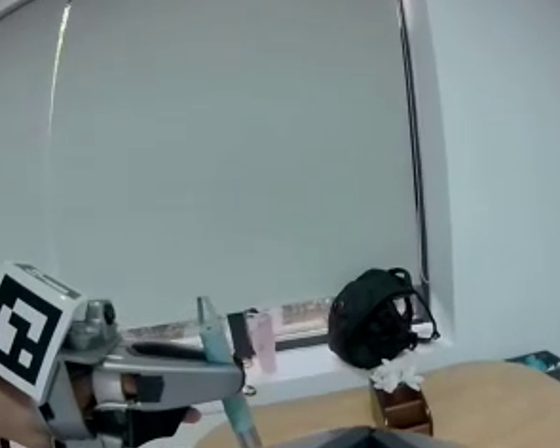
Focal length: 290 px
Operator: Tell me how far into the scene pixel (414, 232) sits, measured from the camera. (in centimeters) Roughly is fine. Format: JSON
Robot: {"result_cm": 124}
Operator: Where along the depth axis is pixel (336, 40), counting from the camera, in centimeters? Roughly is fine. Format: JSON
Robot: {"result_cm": 127}
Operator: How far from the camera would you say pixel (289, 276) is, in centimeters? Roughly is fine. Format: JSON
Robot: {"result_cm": 125}
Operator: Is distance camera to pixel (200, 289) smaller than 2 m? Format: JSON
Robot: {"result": true}
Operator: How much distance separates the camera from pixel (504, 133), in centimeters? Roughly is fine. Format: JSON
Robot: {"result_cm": 98}
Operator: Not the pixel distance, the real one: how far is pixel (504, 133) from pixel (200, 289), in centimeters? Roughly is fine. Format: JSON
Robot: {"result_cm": 147}
